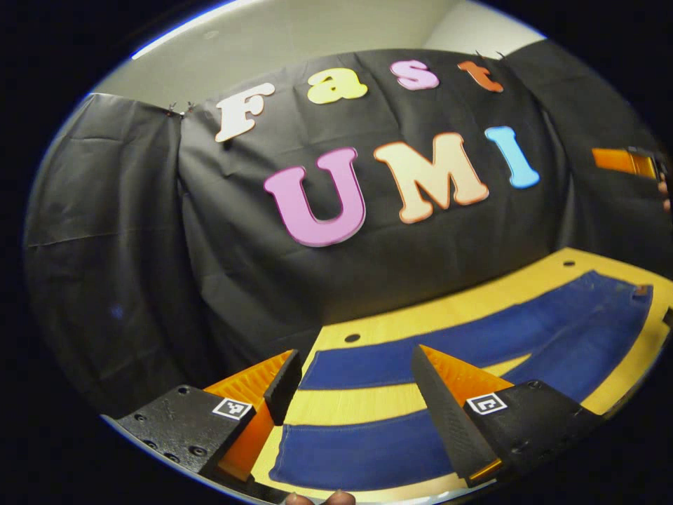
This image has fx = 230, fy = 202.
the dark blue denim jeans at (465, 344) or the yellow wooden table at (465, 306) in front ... The dark blue denim jeans
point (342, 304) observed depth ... 71.4 centimeters
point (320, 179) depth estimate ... 62.8 centimeters
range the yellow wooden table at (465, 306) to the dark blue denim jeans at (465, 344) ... 21.2 centimeters
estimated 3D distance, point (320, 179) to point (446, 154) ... 40.8 centimeters
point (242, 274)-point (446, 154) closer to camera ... Point (446, 154)
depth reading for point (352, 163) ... 61.9 centimeters
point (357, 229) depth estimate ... 64.3 centimeters
